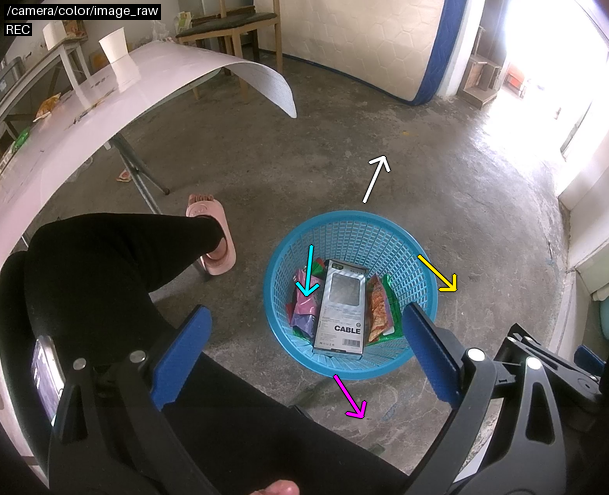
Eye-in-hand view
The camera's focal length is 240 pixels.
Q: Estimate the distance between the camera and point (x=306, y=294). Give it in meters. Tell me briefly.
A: 0.405 m from the camera.
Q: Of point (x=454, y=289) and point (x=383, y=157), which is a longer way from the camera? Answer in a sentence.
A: Point (x=383, y=157) is the farther one.
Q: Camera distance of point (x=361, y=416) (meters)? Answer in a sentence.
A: It's roughly 0.402 m from the lens.
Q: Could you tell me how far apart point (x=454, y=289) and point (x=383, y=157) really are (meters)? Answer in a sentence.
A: The distance is about 0.495 m.
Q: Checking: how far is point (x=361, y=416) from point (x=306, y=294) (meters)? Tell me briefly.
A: Roughly 0.302 m in a straight line.
